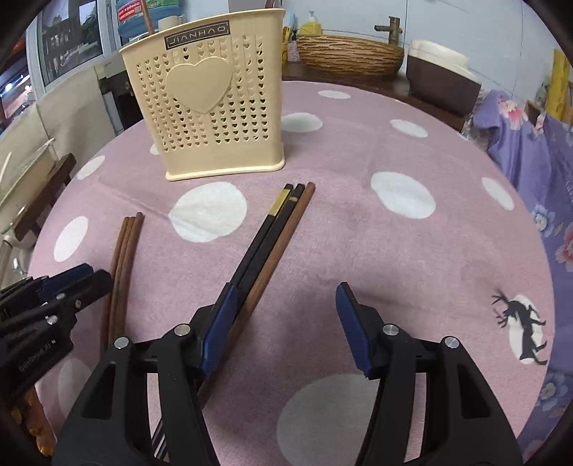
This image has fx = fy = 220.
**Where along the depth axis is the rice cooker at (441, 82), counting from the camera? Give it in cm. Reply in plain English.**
Relative to the camera, the rice cooker at (441, 82) sits at a depth of 36.1 centimeters.

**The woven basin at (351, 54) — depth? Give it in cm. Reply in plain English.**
The distance between the camera and the woven basin at (351, 54) comes out to 45.9 centimeters.

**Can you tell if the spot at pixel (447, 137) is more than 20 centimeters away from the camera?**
yep

